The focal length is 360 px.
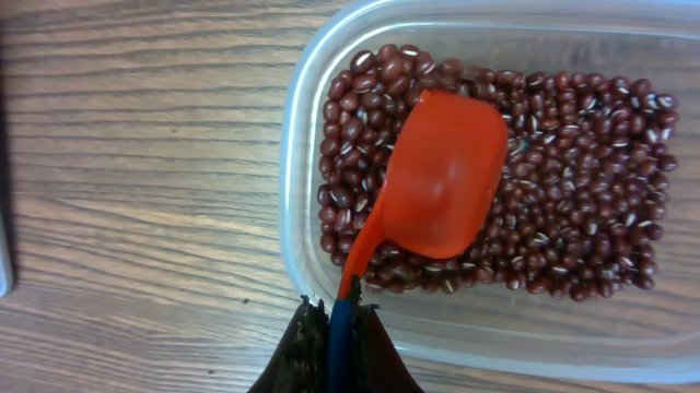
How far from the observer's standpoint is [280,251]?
0.638 feet

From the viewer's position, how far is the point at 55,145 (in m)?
0.200

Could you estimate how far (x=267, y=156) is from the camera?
0.617 feet

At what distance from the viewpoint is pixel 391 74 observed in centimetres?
14.5

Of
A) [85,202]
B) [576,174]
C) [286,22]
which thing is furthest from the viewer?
[85,202]

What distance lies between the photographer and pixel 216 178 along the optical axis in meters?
0.193

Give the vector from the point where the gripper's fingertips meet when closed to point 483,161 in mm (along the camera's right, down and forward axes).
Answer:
(48, -47, 29)

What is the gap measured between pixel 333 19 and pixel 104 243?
0.180m

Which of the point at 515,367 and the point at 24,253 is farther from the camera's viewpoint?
the point at 24,253

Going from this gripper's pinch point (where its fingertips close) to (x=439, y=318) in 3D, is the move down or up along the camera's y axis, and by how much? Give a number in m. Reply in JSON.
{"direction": "down", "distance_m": 0.032}

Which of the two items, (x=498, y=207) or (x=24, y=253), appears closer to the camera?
(x=498, y=207)

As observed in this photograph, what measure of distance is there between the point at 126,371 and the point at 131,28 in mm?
200

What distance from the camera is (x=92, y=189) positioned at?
0.201 m

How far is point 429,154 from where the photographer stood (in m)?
0.124

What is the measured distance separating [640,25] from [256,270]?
22.3 cm

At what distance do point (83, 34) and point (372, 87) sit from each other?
16.3 centimetres

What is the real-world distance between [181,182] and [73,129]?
0.225ft

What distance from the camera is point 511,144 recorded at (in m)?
0.146

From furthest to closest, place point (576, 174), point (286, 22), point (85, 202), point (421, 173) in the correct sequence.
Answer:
point (85, 202), point (286, 22), point (576, 174), point (421, 173)

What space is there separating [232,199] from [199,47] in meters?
0.081

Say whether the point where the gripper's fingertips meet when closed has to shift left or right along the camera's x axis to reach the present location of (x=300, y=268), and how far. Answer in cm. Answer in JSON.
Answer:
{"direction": "left", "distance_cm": 2.5}

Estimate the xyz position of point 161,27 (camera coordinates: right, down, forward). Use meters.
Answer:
(-0.097, -0.088, 0.184)

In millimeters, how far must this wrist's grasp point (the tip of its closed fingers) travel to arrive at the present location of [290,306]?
112

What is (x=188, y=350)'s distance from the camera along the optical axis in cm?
20.9

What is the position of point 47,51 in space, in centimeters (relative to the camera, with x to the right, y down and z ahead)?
(-16.4, -7.8, 19.2)

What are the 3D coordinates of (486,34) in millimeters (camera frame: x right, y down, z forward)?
(66, -77, 168)

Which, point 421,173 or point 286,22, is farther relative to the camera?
point 286,22
